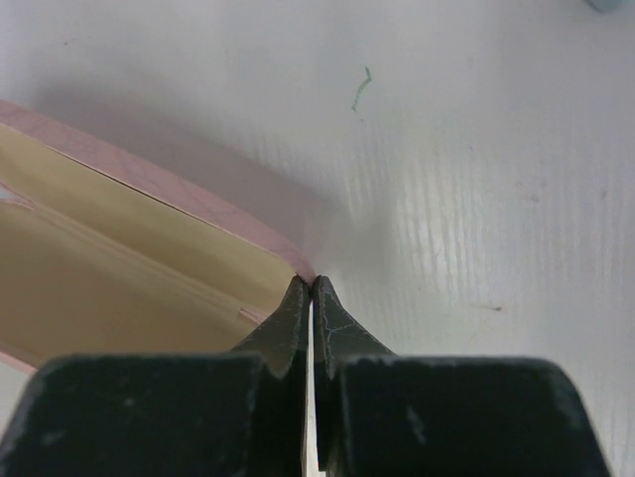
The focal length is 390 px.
- Tell me the distance between the camera and the point at (397, 314). (in inches)
- Close to 7.0 inches.
- From the camera, how far is the point at (198, 91)? (in inches)
- The depth is 6.5 inches.
- From this vantage point, how far off is the point at (533, 270)? (in inches)
- 6.5 inches or so.
- I'm wondering how far the point at (205, 169) is from the point at (198, 91). (in inches)
- It's about 1.3 inches.
- What's the depth to the point at (416, 278)? (in inches)
- The depth is 6.8 inches.
- How far is the point at (261, 94) to the point at (401, 120)? (in inches)
- roughly 2.3 inches
- Could you estimate how far the point at (205, 169) is from the camera? (in inches)
- The depth is 6.8 inches.
- What's the camera depth reading for the point at (261, 94)? (in inches)
- That's 6.4 inches.
